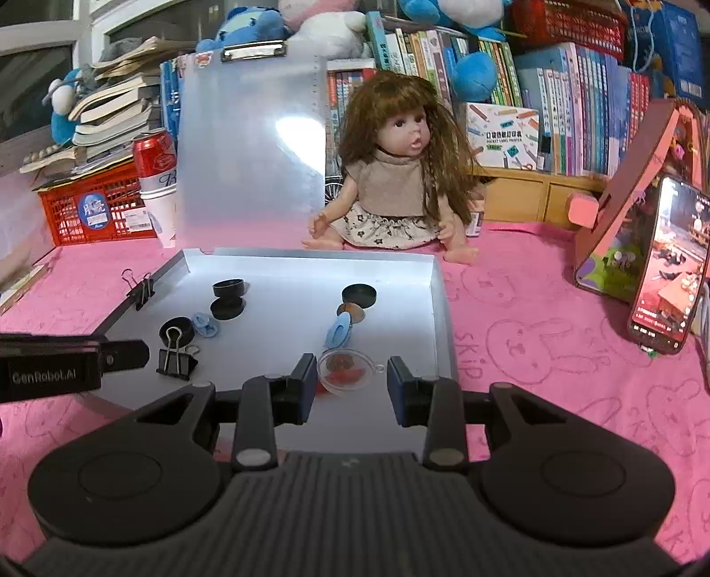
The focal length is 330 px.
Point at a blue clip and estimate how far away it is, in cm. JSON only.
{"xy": [338, 333], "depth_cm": 27.0}
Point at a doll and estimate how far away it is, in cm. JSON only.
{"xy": [405, 153], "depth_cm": 37.0}
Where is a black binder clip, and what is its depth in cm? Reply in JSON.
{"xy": [173, 363], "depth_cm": 24.0}
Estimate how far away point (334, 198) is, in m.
0.447
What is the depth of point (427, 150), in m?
0.378
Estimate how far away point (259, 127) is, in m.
0.425
